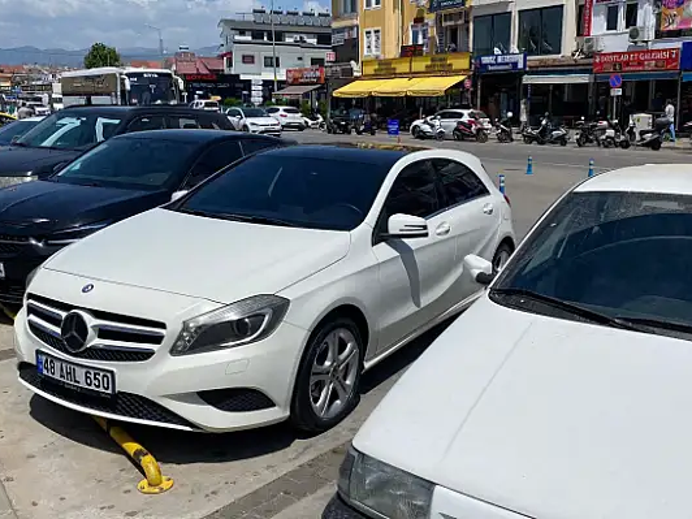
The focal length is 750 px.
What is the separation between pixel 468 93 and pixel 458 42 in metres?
4.06

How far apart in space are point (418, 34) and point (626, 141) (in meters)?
24.5

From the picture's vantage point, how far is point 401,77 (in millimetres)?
47755

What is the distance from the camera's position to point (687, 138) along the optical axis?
102 feet

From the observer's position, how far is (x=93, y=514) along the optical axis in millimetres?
3503

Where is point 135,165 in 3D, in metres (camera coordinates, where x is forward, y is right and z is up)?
(6.99, -1.94, 0.87)

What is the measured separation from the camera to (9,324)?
6322 millimetres

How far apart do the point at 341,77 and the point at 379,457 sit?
54885 mm

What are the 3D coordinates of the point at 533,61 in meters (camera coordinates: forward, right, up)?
(38.18, 9.74, 10.25)

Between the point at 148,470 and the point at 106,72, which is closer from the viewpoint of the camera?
the point at 148,470

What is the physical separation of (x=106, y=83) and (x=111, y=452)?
2941 cm

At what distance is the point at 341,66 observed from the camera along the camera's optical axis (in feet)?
181

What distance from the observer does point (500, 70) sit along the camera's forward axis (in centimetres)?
3988

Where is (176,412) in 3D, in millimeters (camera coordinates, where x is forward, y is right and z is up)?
(3695, -829, -752)

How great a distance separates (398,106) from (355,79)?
489cm

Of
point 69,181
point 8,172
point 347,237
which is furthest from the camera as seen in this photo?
point 8,172

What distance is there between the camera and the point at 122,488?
373cm

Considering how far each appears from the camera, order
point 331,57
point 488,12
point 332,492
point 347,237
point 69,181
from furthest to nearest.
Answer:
point 331,57 → point 488,12 → point 69,181 → point 347,237 → point 332,492

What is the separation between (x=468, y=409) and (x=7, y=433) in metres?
3.09

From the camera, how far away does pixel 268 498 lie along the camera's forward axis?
12.0 ft

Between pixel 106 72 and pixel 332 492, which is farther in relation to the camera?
pixel 106 72

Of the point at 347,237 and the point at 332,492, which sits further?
the point at 347,237

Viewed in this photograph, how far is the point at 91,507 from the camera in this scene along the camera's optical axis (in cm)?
356
